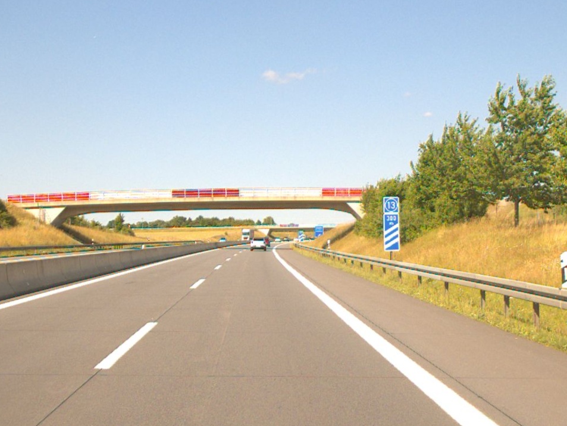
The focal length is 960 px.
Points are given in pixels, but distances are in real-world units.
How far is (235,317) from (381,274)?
17979mm

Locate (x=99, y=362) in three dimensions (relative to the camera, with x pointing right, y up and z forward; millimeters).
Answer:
(-2214, -1711, 11473)

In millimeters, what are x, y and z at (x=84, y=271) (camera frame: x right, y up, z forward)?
(-7377, -2059, 35513)

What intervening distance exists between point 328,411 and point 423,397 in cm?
129

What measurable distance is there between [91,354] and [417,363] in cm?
418

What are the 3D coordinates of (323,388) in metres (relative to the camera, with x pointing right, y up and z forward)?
(0.41, -1.69, 9.72)

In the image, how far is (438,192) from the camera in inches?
2655

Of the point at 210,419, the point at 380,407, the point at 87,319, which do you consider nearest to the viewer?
the point at 210,419

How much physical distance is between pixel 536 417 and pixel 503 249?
3149 cm

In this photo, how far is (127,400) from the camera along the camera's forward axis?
8928 mm

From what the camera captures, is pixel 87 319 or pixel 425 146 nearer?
pixel 87 319

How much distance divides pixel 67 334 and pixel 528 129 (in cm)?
3652

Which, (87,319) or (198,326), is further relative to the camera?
(87,319)

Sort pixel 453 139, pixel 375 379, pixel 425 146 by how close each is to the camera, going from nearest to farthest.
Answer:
pixel 375 379 < pixel 453 139 < pixel 425 146

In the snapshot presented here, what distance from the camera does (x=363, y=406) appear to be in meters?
8.81

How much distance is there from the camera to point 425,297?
2472 cm

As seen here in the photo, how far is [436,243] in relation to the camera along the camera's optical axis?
173 ft

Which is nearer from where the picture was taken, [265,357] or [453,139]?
[265,357]

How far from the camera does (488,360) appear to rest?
12146 mm

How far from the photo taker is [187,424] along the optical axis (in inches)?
309

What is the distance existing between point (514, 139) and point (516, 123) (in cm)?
102

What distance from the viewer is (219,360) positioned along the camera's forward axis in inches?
471

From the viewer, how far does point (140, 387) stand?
32.1ft
